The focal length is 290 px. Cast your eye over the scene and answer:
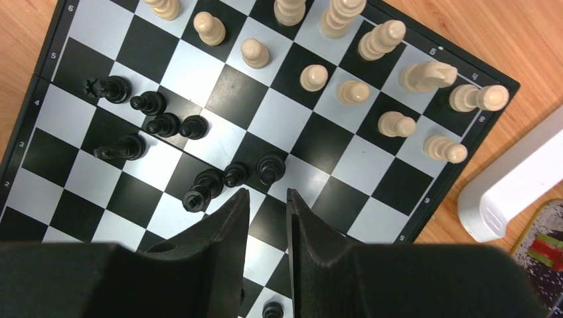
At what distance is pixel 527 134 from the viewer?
19.9 cm

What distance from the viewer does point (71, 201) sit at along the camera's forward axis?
19.8cm

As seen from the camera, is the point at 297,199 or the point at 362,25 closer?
the point at 297,199

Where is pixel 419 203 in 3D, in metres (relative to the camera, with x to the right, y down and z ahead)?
(0.097, 0.032, 0.196)

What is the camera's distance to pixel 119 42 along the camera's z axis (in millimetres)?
178

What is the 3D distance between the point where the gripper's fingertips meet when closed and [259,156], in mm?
46

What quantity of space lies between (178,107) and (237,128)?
0.132 ft

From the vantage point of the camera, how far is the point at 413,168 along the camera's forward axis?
19.1cm

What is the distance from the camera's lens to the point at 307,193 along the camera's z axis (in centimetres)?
19.5

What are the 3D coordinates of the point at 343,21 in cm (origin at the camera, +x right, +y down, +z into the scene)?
(3.3, -6.9, 14.5)

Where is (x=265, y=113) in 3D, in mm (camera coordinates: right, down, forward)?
(-9, -28, 185)

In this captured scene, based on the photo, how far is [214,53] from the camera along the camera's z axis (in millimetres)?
178

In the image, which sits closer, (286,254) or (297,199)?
(297,199)

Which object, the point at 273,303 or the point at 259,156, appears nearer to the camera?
the point at 259,156

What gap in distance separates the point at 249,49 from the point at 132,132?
3.87 inches

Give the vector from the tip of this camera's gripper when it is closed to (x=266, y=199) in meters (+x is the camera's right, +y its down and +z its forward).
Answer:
(-0.002, 0.009, 0.047)

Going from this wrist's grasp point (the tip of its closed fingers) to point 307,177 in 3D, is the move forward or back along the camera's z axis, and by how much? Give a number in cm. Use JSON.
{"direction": "forward", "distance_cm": 4.4}

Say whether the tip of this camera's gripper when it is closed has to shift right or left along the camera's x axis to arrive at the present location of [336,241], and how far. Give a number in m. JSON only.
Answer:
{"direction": "right", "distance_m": 0.022}

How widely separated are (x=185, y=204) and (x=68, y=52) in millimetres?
126

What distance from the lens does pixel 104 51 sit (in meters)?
0.179

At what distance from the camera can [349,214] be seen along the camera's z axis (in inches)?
7.78

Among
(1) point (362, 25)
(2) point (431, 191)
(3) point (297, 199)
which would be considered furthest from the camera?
(2) point (431, 191)

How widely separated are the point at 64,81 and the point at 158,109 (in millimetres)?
66

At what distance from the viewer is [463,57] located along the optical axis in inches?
6.94

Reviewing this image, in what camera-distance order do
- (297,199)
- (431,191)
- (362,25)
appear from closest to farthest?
(297,199), (362,25), (431,191)

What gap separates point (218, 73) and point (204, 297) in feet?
0.481

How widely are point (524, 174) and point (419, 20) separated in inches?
4.86
